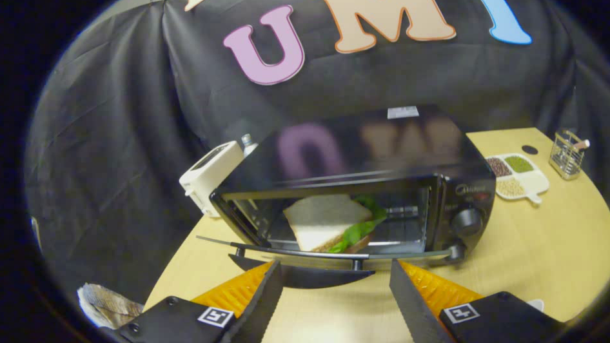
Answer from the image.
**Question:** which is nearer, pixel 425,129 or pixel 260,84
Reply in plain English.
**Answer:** Looks like pixel 425,129.

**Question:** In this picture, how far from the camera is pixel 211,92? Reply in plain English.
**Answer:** Roughly 29.9 in.

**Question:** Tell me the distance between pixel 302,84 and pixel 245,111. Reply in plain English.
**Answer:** Looks like 10.5 in.

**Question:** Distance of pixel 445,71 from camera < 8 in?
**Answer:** No

